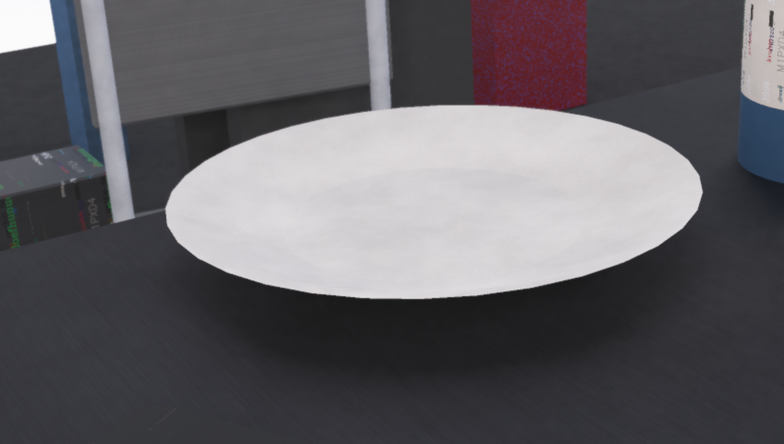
**How far away from the viewer does the plate located at (x=434, y=202) sit?**
About 66.5 centimeters.

**I want the one farther from the camera, point (x=93, y=67) or point (x=737, y=151).**
Point (x=93, y=67).

**What depth would a depth sensor at the camera report for point (x=717, y=102)?**
About 80.9 centimeters.

**camera to point (x=631, y=189) distance pls**
About 64.3 centimeters.

**I need to know if point (x=268, y=282) is closer than 72 centimeters to the camera. Reply YES or NO.**
YES.

**How much farther than point (x=342, y=157) is point (x=314, y=83) from the camera?**
About 103.7 centimeters.

